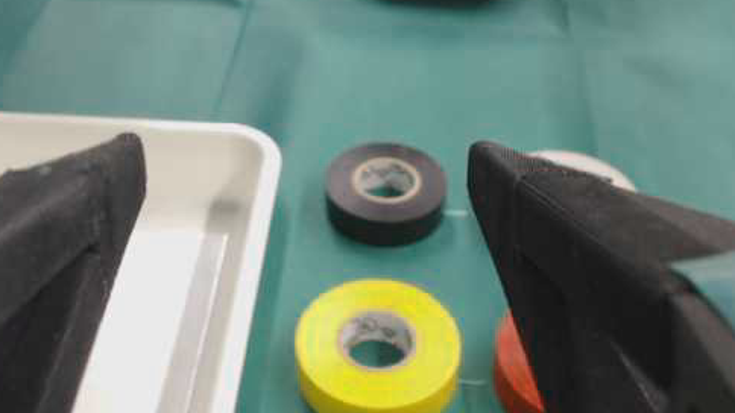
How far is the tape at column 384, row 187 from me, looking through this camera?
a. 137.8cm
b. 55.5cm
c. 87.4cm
b
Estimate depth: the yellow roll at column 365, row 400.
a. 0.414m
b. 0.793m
a
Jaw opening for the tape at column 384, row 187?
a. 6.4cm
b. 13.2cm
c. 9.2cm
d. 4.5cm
a
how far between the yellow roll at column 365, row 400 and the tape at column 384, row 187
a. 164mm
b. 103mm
a
